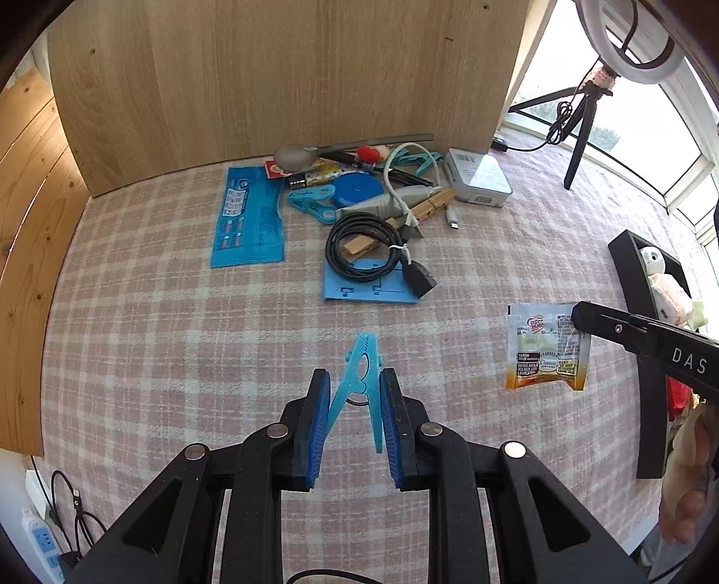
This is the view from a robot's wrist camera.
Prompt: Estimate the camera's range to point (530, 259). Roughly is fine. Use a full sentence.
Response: Measured from the camera, point (530, 259) is 11 inches away.

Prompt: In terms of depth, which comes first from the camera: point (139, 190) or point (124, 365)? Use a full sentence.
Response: Weighing point (139, 190) against point (124, 365) for camera distance, the nearer is point (124, 365).

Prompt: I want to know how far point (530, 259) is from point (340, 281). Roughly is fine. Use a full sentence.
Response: The distance from point (530, 259) to point (340, 281) is 9 inches.

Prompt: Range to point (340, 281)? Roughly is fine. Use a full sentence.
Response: Point (340, 281) has a depth from the camera of 10 inches.

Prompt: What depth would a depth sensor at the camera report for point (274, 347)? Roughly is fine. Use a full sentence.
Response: Seen from the camera, point (274, 347) lies at a depth of 9 inches.

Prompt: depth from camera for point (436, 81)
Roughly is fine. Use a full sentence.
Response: Judging by eye, point (436, 81) is 10 inches from the camera.

